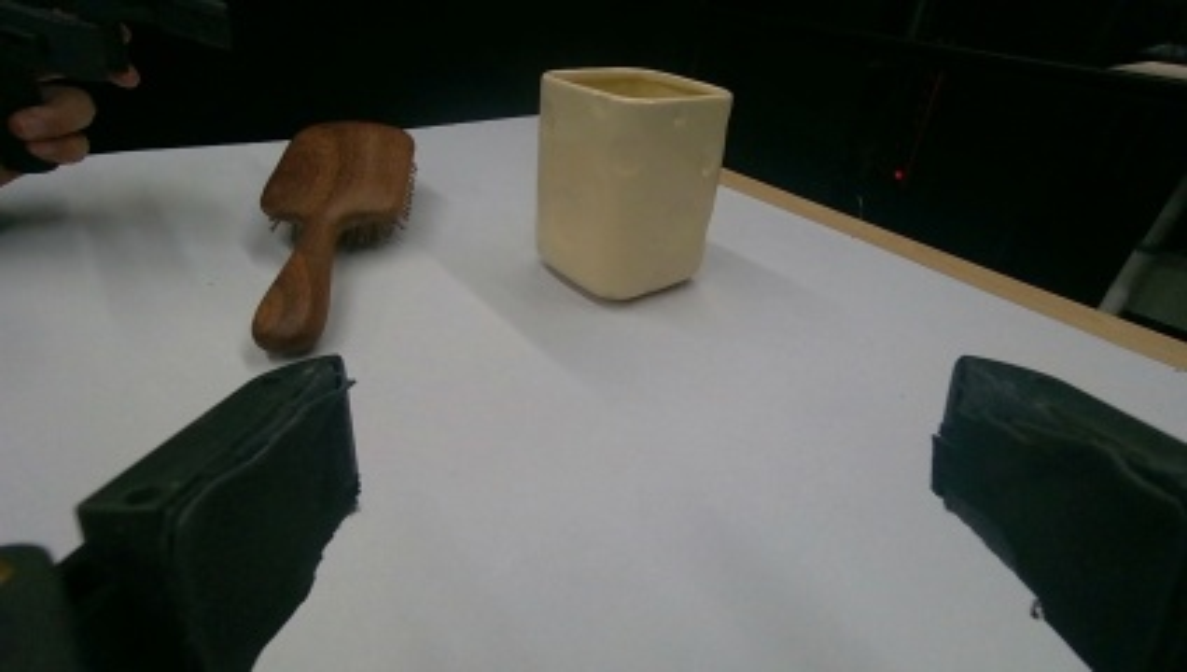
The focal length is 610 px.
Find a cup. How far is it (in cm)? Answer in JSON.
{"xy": [631, 177], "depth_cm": 29.6}
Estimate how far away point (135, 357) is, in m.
0.269
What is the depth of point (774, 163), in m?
1.586
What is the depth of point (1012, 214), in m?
1.477
